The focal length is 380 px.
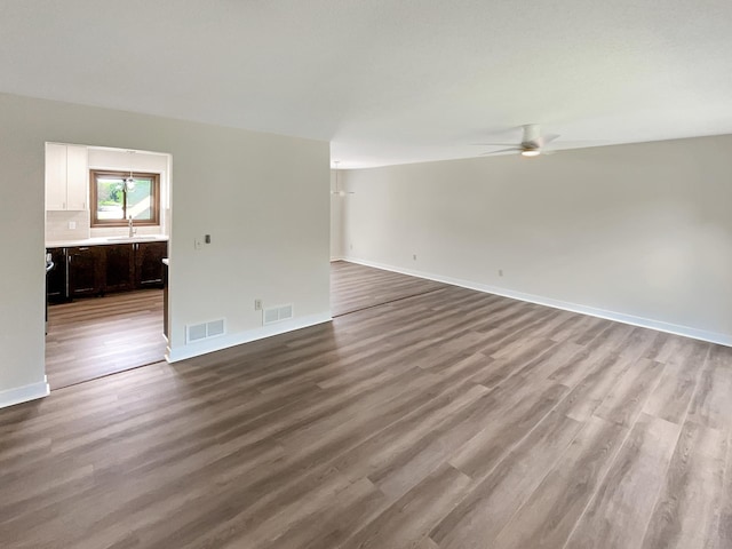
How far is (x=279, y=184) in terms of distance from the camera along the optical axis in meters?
4.56

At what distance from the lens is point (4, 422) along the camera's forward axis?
2768 millimetres

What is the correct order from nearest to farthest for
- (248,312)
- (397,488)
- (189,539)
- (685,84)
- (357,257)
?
(189,539) < (397,488) < (685,84) < (248,312) < (357,257)

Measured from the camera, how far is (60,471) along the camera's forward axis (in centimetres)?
227

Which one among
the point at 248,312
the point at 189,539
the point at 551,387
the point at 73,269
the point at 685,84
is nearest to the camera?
the point at 189,539

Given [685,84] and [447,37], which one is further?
[685,84]

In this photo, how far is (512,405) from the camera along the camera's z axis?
313cm

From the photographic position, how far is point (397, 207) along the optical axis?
863cm

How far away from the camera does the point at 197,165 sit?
12.7 ft

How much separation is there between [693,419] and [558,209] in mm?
3694

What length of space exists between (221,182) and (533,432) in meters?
3.71

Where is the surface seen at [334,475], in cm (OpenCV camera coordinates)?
(-19, 120, 229)

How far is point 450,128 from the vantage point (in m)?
4.19

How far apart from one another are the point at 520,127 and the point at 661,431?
3.02 metres

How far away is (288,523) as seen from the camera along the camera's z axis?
1.94 meters

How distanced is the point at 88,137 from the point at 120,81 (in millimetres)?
897

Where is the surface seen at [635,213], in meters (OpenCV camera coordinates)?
(3.65, -0.83, 5.18)

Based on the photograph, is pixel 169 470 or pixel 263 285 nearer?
pixel 169 470

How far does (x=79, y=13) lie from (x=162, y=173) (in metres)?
6.11

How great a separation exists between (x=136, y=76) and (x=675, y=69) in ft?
11.2

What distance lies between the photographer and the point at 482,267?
717cm

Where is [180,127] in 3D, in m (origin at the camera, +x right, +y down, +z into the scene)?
(-1.80, -1.42, 3.71)

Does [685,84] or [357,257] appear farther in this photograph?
[357,257]
